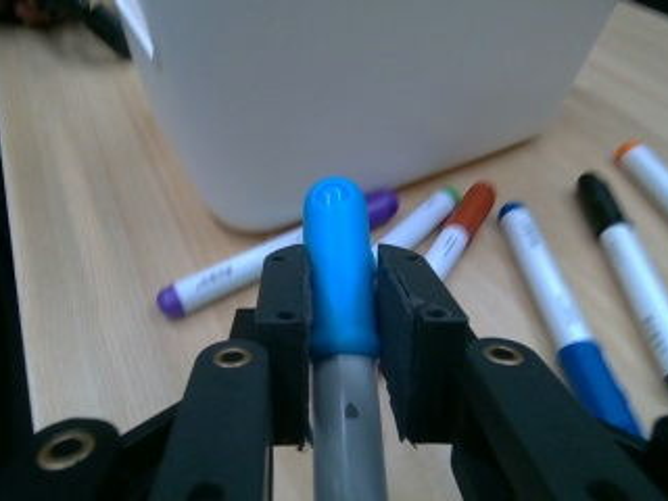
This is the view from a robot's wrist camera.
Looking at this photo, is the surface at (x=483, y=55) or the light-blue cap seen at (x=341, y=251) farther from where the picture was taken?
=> the surface at (x=483, y=55)
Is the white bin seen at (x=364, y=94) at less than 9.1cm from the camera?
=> no
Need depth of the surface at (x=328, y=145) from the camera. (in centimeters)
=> approximately 21cm
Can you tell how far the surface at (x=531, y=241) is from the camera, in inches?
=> approximately 9in
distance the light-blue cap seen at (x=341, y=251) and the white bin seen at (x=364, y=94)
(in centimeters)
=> approximately 11cm
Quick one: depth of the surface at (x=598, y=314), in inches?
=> approximately 9in
